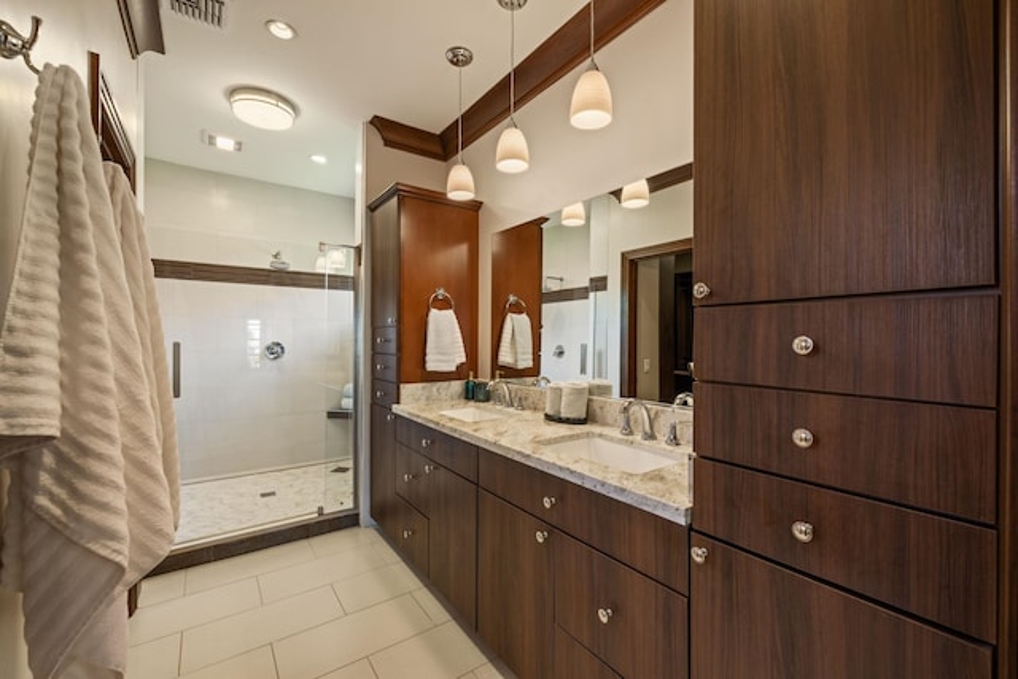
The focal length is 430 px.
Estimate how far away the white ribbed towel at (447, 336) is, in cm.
254.7
